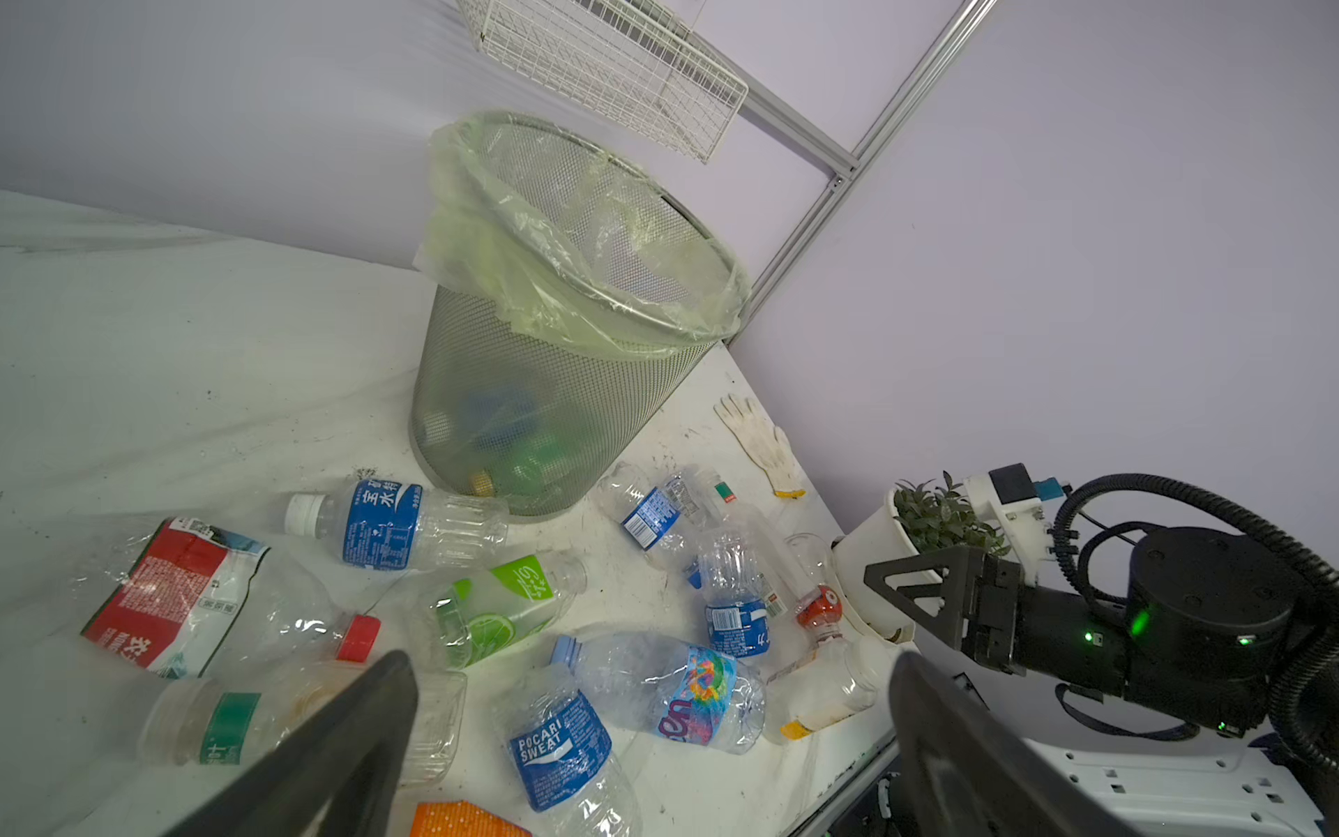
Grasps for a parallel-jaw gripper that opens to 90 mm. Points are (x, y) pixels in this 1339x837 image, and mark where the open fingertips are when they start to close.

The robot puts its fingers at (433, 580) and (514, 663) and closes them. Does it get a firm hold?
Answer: Yes

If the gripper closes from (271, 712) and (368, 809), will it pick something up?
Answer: No

